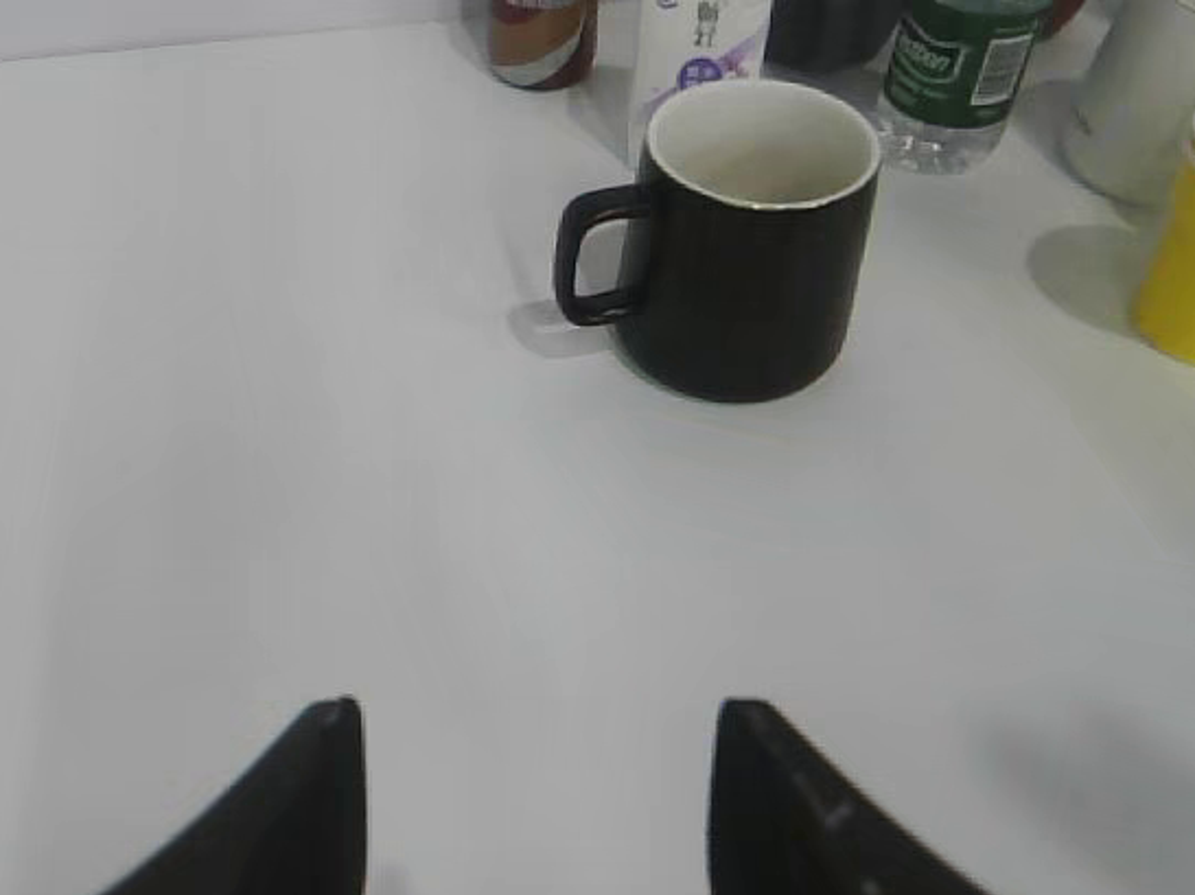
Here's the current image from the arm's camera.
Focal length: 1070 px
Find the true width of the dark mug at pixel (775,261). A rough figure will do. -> 0.10 m
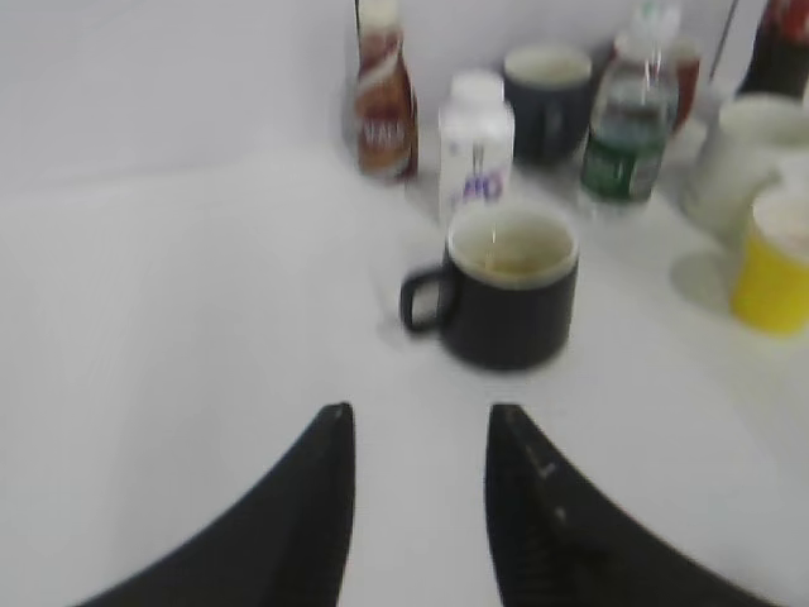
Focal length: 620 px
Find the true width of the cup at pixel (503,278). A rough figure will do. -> 0.10 m
